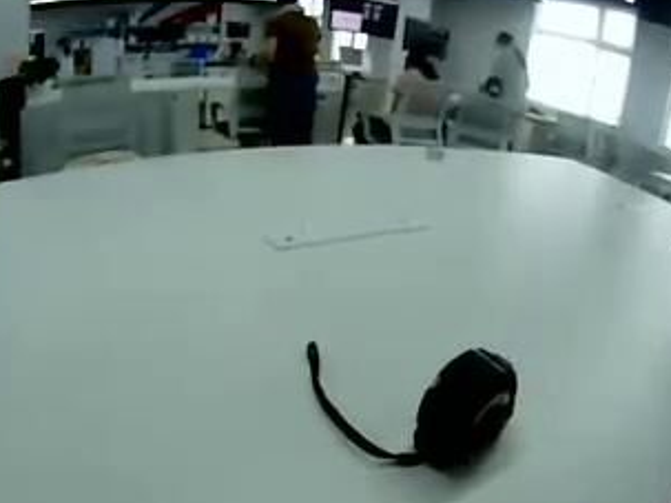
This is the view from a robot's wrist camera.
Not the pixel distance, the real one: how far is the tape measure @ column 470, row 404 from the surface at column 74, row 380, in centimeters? about 34.3 centimeters
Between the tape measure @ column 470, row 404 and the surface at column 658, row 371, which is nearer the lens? the tape measure @ column 470, row 404
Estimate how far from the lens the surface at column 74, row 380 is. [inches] about 14.7 inches
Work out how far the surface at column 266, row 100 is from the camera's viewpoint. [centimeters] about 320.9 centimeters
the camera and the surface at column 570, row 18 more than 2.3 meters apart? yes
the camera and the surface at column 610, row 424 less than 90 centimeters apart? yes
